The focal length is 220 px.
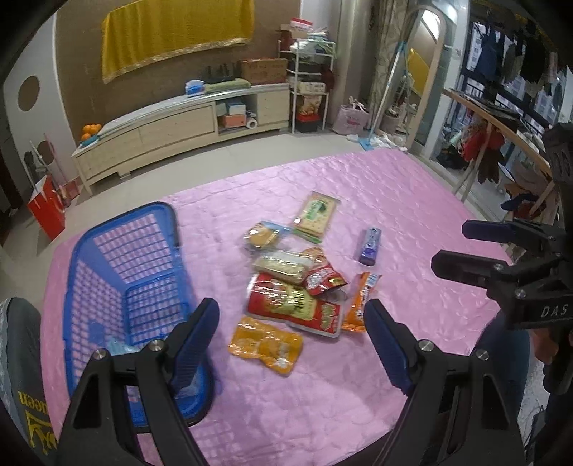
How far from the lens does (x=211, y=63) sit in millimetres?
1231

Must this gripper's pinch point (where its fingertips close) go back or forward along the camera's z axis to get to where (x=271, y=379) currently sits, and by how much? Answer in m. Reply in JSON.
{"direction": "forward", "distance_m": 0.113}

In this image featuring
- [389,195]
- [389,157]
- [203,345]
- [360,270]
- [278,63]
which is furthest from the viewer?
[278,63]

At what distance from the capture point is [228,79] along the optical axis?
1310 mm

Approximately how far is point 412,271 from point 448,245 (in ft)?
0.471

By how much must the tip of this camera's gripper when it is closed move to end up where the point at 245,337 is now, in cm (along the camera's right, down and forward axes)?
(-6.0, 9.9, 14.6)

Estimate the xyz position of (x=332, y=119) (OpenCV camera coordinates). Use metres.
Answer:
(0.379, -1.072, 1.706)

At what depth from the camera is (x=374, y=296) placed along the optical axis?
0.328m

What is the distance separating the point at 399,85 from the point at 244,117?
1.783 meters

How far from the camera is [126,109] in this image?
3.764 ft

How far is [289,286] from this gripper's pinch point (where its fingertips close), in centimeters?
19.6

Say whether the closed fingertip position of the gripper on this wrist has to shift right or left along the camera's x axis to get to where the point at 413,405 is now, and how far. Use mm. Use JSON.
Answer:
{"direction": "right", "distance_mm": 37}

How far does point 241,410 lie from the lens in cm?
21.2

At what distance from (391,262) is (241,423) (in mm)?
355

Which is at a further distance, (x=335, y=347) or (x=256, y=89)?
(x=256, y=89)

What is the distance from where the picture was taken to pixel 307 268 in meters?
0.329

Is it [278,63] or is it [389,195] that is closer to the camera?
[389,195]

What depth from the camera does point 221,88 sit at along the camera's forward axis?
1.213 meters

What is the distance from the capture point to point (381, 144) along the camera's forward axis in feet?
5.427

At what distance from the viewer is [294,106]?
151.2 cm

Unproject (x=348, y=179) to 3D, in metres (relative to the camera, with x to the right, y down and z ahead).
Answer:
(0.150, -0.154, 0.526)

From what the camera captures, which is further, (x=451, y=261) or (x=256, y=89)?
(x=256, y=89)

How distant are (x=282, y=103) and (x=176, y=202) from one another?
1.443m

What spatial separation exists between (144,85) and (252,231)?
1748 millimetres

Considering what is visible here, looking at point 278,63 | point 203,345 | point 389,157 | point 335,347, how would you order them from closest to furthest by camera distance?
point 203,345, point 335,347, point 389,157, point 278,63

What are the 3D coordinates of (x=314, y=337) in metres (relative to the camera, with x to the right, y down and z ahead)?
(0.035, 0.136, 0.285)

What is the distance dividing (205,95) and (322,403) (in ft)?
5.469
